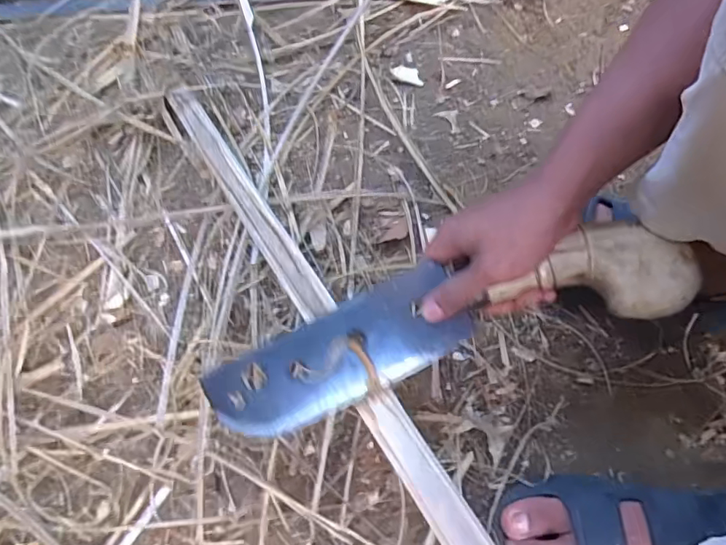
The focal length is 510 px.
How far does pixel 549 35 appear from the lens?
68.6 cm

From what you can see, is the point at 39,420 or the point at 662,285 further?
the point at 39,420

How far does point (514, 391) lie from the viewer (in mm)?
490

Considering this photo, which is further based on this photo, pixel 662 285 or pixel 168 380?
pixel 168 380

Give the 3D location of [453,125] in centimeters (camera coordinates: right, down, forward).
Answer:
(10.9, -17.8, 61.7)

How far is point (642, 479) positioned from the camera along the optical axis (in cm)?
45.4

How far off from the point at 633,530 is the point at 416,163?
402 mm

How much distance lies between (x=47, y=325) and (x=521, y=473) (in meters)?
0.492

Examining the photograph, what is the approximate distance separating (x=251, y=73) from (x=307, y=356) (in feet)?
1.398

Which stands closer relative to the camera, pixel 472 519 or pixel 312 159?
pixel 472 519

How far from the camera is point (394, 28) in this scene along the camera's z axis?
2.272ft

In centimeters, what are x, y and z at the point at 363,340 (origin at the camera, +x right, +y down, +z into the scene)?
(0.0, 5.3, 39.8)

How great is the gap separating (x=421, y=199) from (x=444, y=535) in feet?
1.121

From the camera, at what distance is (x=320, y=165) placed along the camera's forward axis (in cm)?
59.5

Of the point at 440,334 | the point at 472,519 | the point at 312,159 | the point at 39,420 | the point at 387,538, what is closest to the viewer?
the point at 472,519

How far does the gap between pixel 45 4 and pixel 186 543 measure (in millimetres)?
747

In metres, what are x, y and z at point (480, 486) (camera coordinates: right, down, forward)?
(0.107, 0.194, 0.461)

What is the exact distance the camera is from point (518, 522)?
0.412m

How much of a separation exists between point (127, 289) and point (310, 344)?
239 mm

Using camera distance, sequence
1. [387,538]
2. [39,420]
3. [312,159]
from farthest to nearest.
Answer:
[312,159] > [39,420] > [387,538]

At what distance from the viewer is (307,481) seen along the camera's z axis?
1.523 ft

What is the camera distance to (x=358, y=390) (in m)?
0.392

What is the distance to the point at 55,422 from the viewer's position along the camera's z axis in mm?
493
